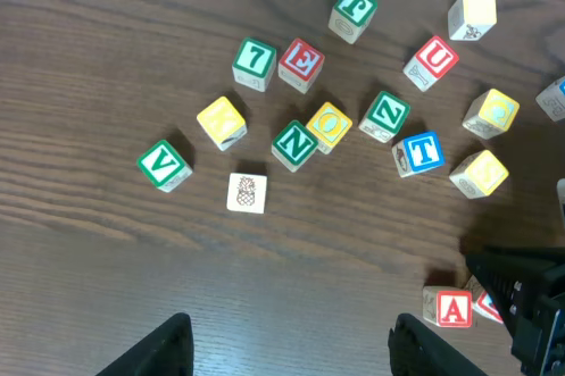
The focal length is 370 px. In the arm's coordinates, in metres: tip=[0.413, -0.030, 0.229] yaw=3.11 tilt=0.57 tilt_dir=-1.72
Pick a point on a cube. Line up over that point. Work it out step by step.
Cube: pixel (434, 60)
Spot straight below the gripper: (266, 272)
Offset right in the image ≈ 0.143 m
Offset up in the image ≈ 0.186 m
Image right, in the arm's axes = (cos(yaw), sin(yaw)) = (cos(3.11), sin(3.11)) = (-1.000, 0.032)
Image up, in the arm's axes = (-sin(yaw), cos(yaw)) = (-0.032, -1.000)
Move = offset right · image right + offset up · image up = 0.143 · (-1.000, 0.032) + 0.186 · (-0.032, -1.000) = (-0.149, -0.181) m
Target = tip + move = (0.413, -0.030) + (-0.149, -0.181) = (0.264, -0.211) m
Length of the move = √((-0.149)² + (-0.181)²) = 0.234 m
Lined up before moving (within 0.02 m)? 0.234 ≥ 0.02, so no
